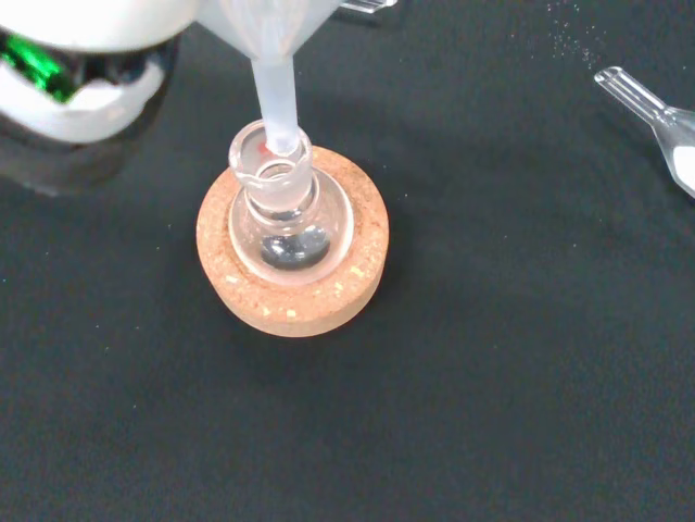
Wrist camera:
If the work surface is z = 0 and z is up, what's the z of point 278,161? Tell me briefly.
Its height is 3 inches.
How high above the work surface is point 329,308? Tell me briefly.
Its height is 1 inch.
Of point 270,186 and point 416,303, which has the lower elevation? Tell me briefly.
It's point 416,303.
